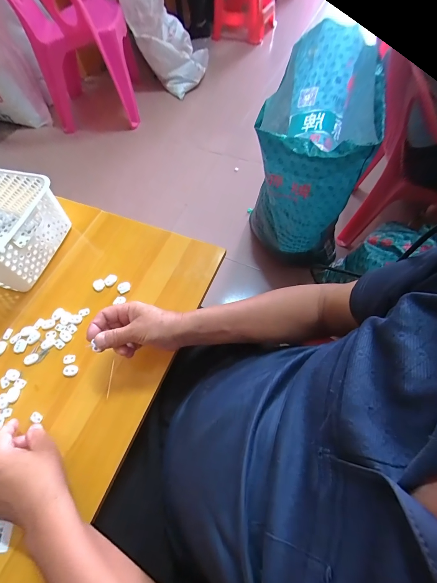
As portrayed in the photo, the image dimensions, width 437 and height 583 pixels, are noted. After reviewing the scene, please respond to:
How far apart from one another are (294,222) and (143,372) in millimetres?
556

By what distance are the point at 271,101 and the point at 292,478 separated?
67.6 centimetres

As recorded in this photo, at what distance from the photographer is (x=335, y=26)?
66.4 cm

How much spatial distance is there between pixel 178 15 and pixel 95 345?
2.14m

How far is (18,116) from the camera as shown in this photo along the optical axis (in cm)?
160.7

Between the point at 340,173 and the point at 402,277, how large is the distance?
16.09 inches

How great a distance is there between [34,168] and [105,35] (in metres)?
0.93

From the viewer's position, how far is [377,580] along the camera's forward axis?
5.83 inches

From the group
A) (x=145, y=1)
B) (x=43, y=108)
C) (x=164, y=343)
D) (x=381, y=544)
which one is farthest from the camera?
(x=43, y=108)

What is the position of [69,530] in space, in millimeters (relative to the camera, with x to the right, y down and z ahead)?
(-159, 256, 293)

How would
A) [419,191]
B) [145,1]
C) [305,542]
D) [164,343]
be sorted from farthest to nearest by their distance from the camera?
[145,1] → [419,191] → [164,343] → [305,542]

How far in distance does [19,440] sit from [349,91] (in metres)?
1.03

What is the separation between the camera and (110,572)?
28.0cm

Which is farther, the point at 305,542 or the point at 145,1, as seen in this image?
the point at 145,1

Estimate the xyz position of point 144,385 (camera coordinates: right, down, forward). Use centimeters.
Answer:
(-11.8, 14.9, 43.3)

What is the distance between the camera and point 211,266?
545 millimetres

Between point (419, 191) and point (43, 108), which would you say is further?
point (43, 108)

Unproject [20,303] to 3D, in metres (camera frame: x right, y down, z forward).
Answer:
(-0.377, 0.023, 0.521)

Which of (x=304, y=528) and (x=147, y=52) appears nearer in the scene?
(x=304, y=528)

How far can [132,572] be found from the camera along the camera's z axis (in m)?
0.30

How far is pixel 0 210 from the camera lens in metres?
0.61

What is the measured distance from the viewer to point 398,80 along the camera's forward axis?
67.2 cm

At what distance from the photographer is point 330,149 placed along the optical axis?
0.91 m
